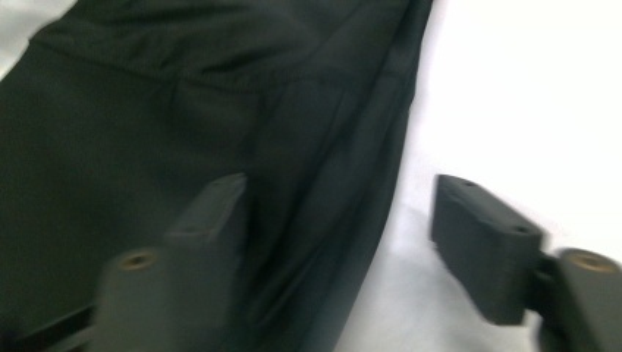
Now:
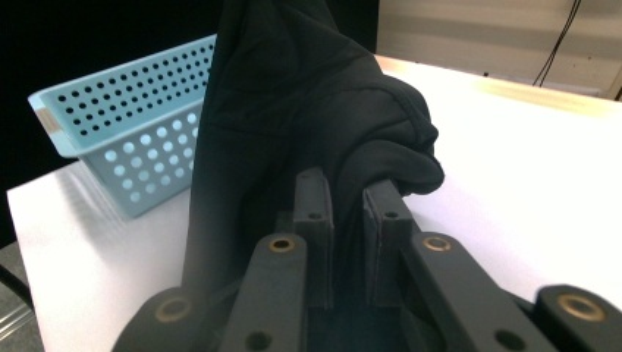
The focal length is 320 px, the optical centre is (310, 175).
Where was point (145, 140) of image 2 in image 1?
out of view
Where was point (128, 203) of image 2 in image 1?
out of view
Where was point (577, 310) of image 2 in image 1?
on the gripper
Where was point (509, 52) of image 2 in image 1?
out of view
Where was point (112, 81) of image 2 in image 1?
out of view
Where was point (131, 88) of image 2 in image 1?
out of view
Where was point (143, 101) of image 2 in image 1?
out of view
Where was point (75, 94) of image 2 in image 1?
out of view
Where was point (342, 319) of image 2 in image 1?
moved
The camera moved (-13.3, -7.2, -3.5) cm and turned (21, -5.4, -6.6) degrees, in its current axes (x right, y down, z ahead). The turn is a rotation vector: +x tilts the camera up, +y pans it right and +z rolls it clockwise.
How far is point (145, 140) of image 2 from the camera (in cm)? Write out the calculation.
Same point in image 1: out of view, so can't triangulate
Depth ≈ 27.5 cm
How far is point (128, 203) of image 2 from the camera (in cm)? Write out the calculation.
Same point in image 1: out of view, so can't triangulate
Depth ≈ 29.1 cm
